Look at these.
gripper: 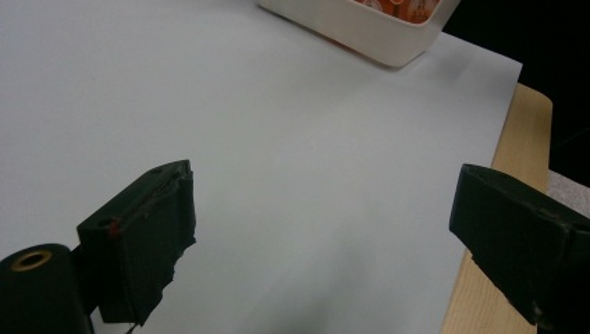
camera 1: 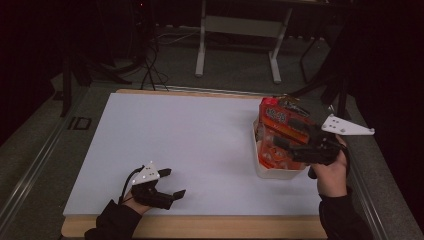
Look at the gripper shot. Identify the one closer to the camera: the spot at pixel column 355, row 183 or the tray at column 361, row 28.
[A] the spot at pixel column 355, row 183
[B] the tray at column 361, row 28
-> [A]
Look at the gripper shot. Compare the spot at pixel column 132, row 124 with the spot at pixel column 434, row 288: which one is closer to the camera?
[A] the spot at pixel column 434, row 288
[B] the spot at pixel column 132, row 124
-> [A]
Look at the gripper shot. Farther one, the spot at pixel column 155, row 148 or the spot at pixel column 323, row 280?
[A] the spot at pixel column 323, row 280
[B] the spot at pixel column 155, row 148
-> [B]
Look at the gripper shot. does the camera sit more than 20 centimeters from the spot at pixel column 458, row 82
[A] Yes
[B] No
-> [A]
